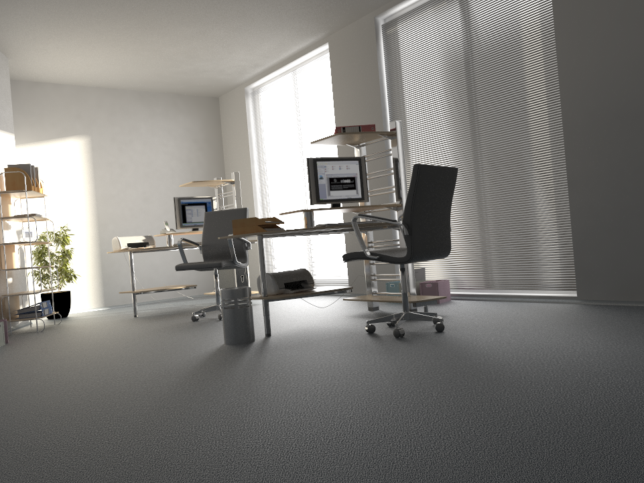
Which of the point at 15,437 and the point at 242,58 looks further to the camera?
the point at 242,58

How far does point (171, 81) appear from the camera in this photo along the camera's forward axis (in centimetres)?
805

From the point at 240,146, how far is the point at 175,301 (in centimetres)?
241

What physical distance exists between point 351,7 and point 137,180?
155 inches

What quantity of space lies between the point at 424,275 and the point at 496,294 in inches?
28.7

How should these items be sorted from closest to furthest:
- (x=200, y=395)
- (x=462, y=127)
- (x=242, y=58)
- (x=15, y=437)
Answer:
(x=15, y=437) < (x=200, y=395) < (x=462, y=127) < (x=242, y=58)

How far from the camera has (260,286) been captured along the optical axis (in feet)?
14.1

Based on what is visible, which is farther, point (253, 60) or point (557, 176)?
point (253, 60)

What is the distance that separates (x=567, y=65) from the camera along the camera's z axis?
4.50 metres

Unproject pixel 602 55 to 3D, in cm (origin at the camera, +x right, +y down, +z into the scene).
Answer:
(202, -134, 428)

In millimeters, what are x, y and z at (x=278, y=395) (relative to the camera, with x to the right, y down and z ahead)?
(-181, 641, 2471)

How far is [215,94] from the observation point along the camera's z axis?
8.88 m

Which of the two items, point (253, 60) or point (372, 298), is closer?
point (372, 298)

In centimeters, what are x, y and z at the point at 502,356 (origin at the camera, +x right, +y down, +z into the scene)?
(88, 56, 288)

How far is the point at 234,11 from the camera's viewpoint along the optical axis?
19.3ft

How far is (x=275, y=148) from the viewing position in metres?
8.00

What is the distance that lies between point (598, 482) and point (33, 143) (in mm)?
7702

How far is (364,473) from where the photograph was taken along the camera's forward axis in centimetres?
156

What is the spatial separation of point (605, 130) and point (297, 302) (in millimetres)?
3574

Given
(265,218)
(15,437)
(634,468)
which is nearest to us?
(634,468)

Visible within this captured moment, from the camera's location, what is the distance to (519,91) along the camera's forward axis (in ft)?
16.2

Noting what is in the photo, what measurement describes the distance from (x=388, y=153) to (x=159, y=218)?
12.4 ft

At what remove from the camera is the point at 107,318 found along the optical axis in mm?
6547
